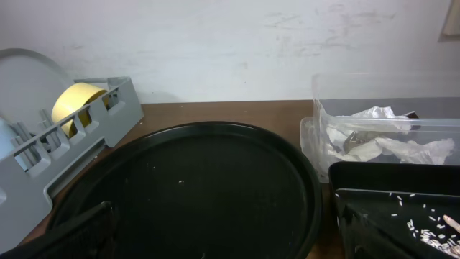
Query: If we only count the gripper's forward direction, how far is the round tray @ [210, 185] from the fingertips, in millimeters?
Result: The round tray @ [210, 185] is 211 millimeters ahead.
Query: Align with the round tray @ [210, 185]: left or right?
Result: The answer is left.
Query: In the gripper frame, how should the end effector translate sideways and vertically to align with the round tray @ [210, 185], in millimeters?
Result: It's 28 millimeters left and 152 millimeters down.
